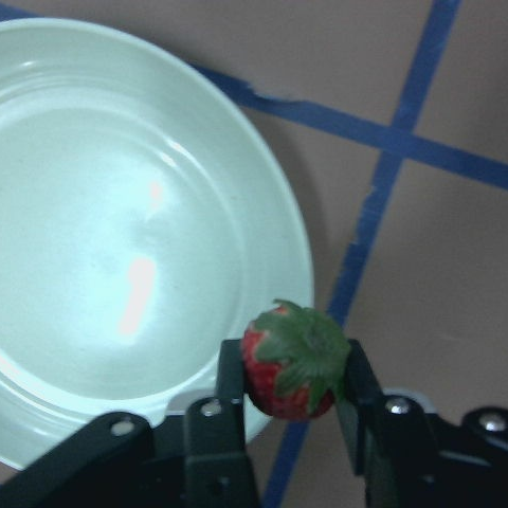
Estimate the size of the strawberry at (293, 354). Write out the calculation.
Physical size: about 3.0 cm
Endpoints: (284, 418), (301, 307)
Apparent size = sqrt((301 - 284)^2 + (418 - 307)^2) = 112 px
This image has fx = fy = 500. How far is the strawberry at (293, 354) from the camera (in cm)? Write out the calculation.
Depth = focal length * physical size / apparent size = 500 * 3.0 / 112 = 13.4 cm
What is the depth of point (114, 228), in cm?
21.7
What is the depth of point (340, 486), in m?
0.242
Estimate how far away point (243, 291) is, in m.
0.213
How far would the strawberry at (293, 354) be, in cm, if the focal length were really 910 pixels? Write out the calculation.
Depth = focal length * physical size / apparent size = 910 * 3.0 / 112 = 24.4 cm
